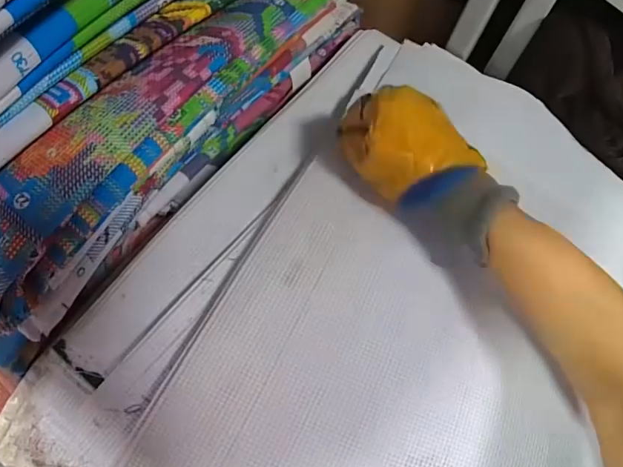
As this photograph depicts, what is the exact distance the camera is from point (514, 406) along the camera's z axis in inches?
10.45

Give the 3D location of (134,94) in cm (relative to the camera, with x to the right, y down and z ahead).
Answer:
(-10.0, -7.6, 23.5)

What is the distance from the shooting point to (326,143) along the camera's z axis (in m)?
0.37

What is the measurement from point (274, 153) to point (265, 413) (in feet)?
0.69

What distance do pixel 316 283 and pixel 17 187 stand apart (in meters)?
0.18

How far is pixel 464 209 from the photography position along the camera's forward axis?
0.27 meters

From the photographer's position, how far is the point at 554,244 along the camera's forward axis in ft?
0.80

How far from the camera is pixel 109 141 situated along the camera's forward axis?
0.22 meters

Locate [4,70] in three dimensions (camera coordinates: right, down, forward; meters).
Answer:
(-0.151, -0.075, 0.176)

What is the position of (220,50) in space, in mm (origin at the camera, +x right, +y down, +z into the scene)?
(-57, -112, 262)

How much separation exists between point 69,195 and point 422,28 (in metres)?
0.46

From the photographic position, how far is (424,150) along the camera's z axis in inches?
10.91

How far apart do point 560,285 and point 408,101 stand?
0.15 m

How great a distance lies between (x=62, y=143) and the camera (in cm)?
21.2

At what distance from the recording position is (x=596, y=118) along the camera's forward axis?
41.0cm

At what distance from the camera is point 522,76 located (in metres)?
0.47
